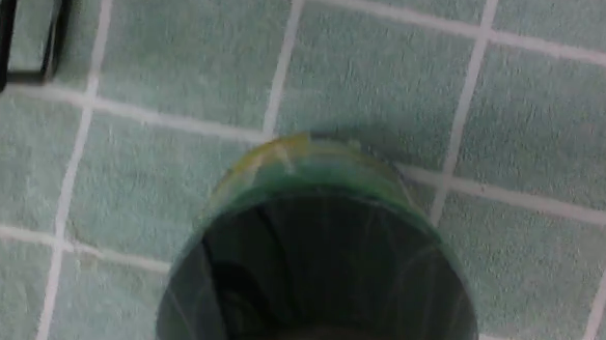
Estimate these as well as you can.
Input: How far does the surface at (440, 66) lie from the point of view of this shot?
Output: 24 cm
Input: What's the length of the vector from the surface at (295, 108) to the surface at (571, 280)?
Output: 9 cm
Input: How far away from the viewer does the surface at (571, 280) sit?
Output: 25 cm
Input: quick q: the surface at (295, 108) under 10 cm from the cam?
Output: no
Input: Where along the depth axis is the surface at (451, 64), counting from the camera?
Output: 24 cm
